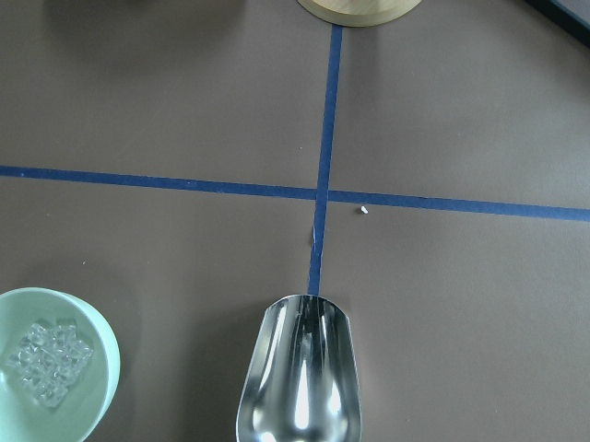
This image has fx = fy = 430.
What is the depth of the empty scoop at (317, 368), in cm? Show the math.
Physical span ≈ 8.8 cm
Edge pixels: (249, 368), (356, 368)
Span in the image = 356 - 249 = 107 px
Depth = focal length × physical span / span in the image = 430 × 8.8 / 107 = 35.4 cm
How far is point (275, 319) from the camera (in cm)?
36.2
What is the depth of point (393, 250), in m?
0.374
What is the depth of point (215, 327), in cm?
38.2
